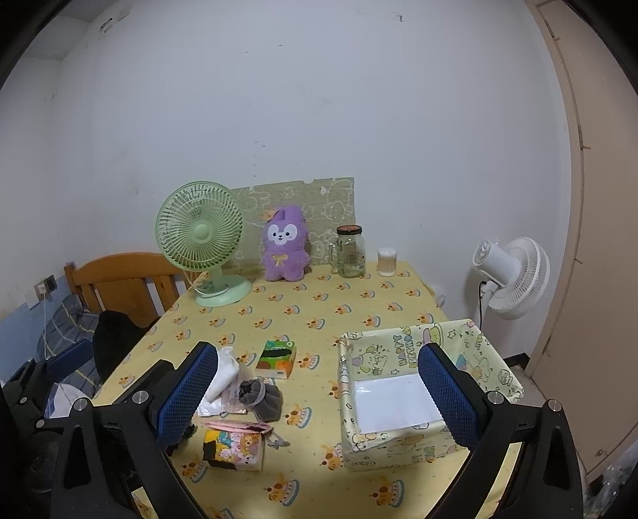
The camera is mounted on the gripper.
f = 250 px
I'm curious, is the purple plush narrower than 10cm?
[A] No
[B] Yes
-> [A] No
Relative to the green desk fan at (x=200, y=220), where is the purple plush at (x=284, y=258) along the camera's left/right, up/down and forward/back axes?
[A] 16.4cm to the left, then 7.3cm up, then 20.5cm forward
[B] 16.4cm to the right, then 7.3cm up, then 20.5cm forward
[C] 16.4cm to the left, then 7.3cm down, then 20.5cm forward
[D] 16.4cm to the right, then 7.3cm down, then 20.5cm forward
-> [D] 16.4cm to the right, then 7.3cm down, then 20.5cm forward
